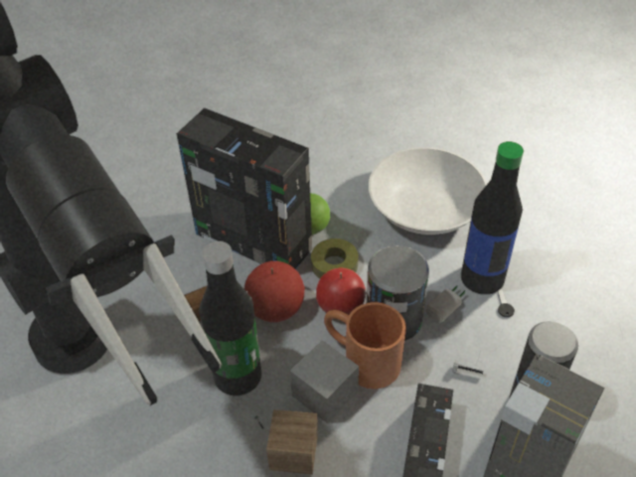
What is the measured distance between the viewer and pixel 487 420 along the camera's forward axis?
0.927 meters

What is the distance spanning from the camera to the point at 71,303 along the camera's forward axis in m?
0.927

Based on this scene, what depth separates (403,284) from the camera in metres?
0.926

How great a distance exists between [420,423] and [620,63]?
840 millimetres

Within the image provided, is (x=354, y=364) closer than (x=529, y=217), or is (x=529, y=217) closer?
(x=354, y=364)

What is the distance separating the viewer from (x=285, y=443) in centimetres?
85.8

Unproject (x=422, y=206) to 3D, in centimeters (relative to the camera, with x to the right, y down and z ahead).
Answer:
(15.4, -4.8, 115.9)

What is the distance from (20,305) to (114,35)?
75.0cm

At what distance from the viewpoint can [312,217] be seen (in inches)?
42.87

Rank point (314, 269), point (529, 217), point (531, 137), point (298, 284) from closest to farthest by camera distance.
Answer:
1. point (298, 284)
2. point (314, 269)
3. point (529, 217)
4. point (531, 137)

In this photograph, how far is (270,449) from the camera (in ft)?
2.799

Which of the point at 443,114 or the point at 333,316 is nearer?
the point at 333,316

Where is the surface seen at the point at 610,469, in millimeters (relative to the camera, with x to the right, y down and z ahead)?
(329, 259, 884)

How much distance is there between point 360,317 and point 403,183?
0.991 feet

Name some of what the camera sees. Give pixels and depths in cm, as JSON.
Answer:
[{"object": "bottle", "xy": [494, 225], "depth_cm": 95.2}, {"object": "bowl", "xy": [425, 189], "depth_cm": 118.2}]

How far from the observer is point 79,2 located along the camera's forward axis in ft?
5.104

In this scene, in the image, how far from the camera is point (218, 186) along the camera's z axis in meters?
1.021

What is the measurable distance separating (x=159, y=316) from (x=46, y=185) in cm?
45.2
